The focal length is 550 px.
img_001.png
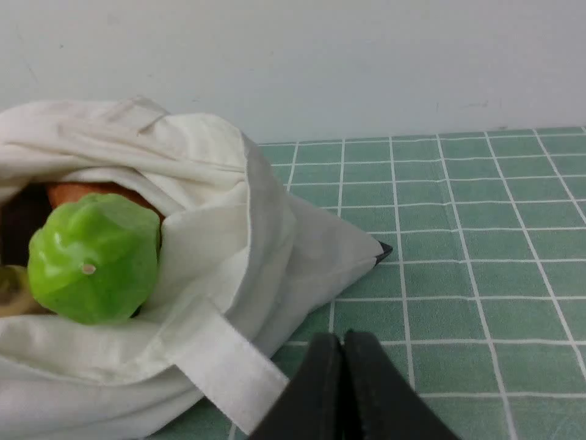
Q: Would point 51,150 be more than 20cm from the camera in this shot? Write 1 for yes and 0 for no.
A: 1
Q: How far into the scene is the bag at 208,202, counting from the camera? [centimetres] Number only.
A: 27.3
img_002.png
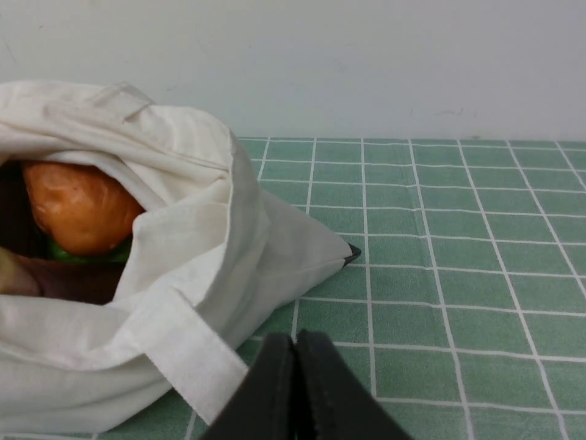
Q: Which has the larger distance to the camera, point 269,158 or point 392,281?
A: point 269,158
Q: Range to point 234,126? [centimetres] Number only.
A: 58.4
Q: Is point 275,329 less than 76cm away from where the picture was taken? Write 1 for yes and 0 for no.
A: 1
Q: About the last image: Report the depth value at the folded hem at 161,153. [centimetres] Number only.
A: 28.3
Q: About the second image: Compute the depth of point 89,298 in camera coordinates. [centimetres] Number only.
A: 28.7
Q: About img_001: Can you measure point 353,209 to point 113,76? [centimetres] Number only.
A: 28.0
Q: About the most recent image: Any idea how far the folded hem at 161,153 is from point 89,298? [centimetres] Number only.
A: 8.5
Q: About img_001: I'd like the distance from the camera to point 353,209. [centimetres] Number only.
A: 47.1
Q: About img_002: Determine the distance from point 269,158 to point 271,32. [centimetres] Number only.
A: 11.7
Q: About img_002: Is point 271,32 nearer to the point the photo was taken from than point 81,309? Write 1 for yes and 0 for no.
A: 0
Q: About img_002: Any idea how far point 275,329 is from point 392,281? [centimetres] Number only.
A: 9.5
